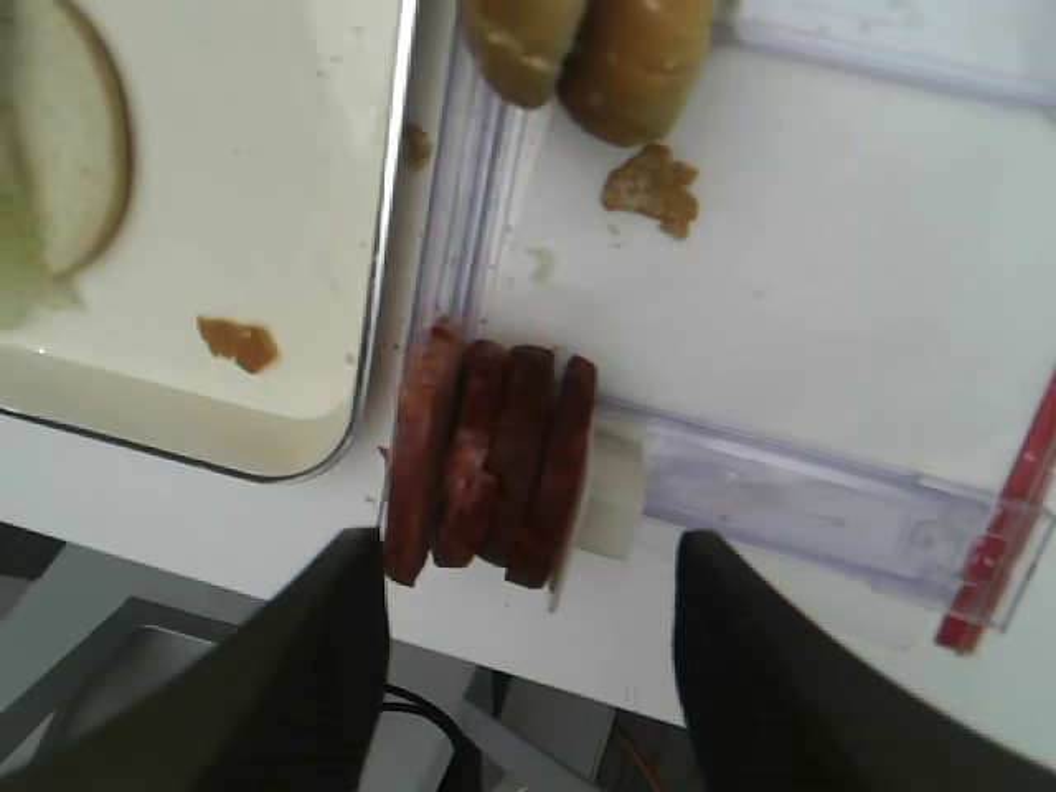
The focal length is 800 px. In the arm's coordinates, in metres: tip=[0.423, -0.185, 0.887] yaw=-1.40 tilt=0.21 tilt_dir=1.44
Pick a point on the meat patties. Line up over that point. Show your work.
Meat patties: at (490, 479)
Where the gripper would land: (595, 410)
Error right in the image: about -0.021 m
Error up in the image: about -0.013 m
Image right, in the arm's axes = (cos(yaw), sin(yaw)) = (cos(-1.40), sin(-1.40)) = (0.170, -0.985)
Image up, in the arm's axes = (-sin(yaw), cos(yaw)) = (0.985, 0.170)
Move = error right * image right + error up * image up = -0.021 * (0.170, -0.985) + (-0.013) * (0.985, 0.170) = (-0.016, 0.018) m
New position = tip + move = (0.423, -0.185) + (-0.016, 0.018) = (0.407, -0.167) m
Distance to move = sqrt((-0.016)^2 + 0.018^2) = 0.024 m
Lined up to begin with (within 0.02 m)? 0.024 >= 0.02, so no
